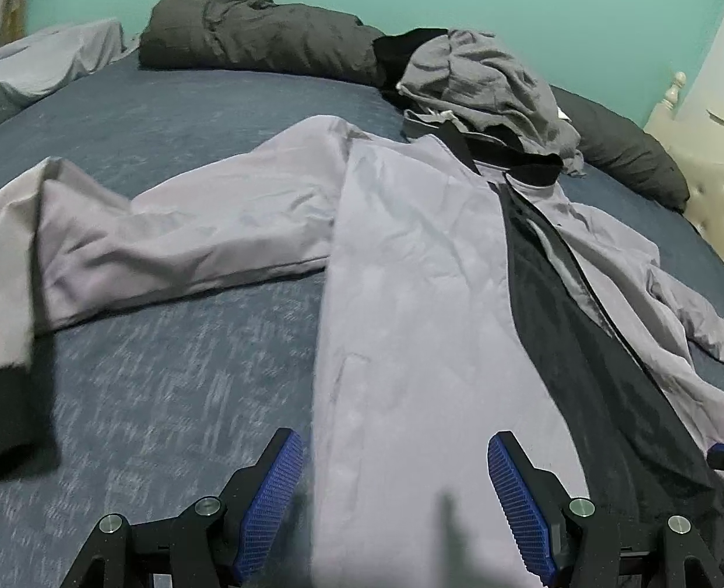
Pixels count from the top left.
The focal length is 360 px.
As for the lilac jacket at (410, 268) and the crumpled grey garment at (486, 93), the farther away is the crumpled grey garment.
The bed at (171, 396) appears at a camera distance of 172 millimeters.
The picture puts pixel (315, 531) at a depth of 134 millimeters.
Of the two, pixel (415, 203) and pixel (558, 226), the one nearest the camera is pixel (415, 203).
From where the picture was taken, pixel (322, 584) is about 116 millimeters away.
